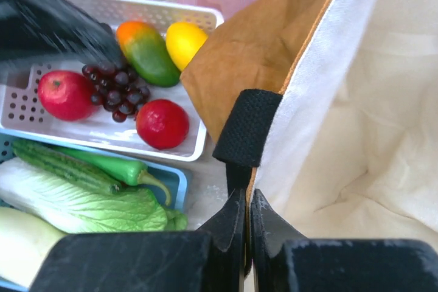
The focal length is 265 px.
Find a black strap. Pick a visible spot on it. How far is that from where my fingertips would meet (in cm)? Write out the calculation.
Where the fingertips would meet: pixel (249, 196), depth ≈ 14.8 cm
Black strap: pixel (247, 124), depth ≈ 12.4 cm
Forward = object depth − fingertip depth = 12.4 − 14.8 = -2.4 cm
Right of the fingertips ≈ 0.0 cm
Down from the fingertips ≈ -3.8 cm
Distance = √(forward² + right² + down²) = √((-2.4)² + 0.0² + (-3.8)²) = 4.5 cm
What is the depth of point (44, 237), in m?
0.318
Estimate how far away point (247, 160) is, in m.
0.122
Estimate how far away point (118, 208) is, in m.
0.311
